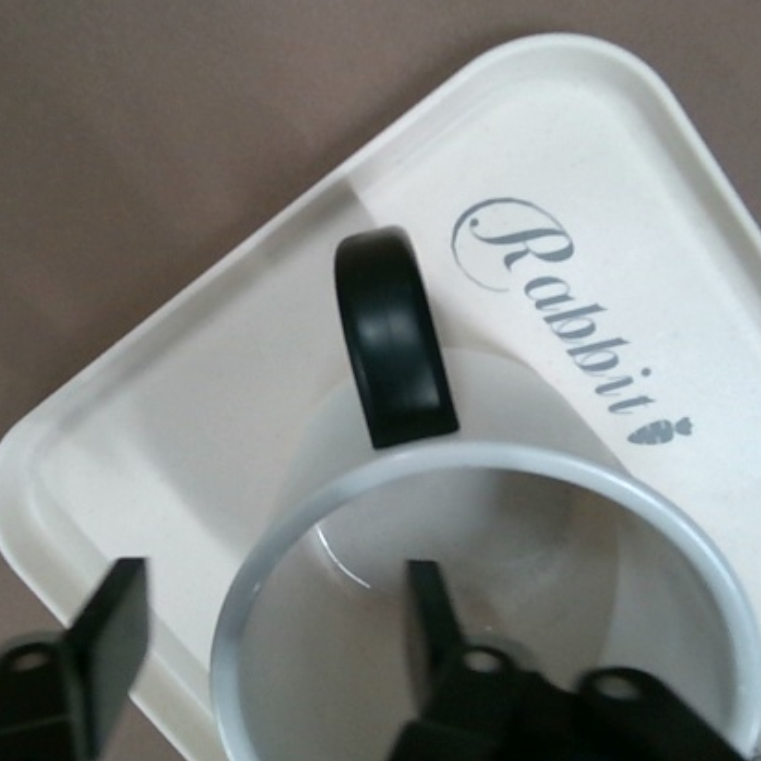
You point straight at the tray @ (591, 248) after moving eight centimetres to the right and nine centimetres up.
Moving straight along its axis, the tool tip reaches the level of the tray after three centimetres.
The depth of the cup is twenty centimetres.
